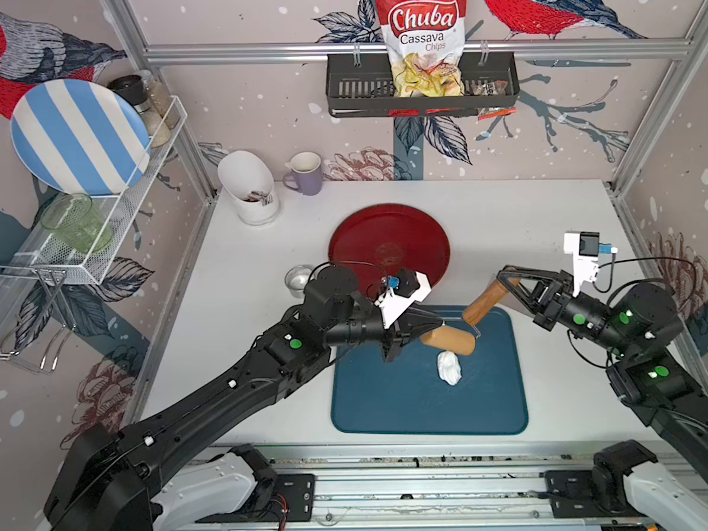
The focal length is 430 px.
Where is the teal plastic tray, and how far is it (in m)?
(463, 372), 0.877 m
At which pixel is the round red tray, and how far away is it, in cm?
(374, 242), 111.2 cm
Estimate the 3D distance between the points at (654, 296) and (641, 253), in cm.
67.2
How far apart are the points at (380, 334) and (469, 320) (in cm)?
15.3
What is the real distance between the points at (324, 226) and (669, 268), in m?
0.880
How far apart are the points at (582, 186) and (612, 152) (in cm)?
12.7
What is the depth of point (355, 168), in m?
1.248
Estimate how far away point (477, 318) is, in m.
0.689
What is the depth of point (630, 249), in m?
1.099
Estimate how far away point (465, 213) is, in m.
1.178
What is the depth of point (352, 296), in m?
0.582
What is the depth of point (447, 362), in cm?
88.1
